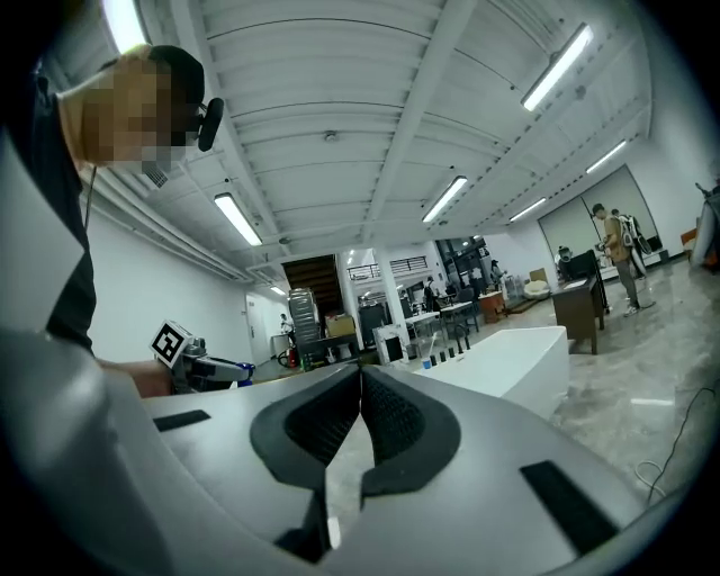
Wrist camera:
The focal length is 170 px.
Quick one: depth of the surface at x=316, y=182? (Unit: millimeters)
2073 mm
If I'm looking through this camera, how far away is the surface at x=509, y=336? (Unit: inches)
51.2 in
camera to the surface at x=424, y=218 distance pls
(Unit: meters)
3.033 m
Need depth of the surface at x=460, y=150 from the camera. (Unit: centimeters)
181.3 cm
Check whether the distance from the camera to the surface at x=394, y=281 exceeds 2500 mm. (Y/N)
Y
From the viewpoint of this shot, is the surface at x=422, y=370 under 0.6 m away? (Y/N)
N
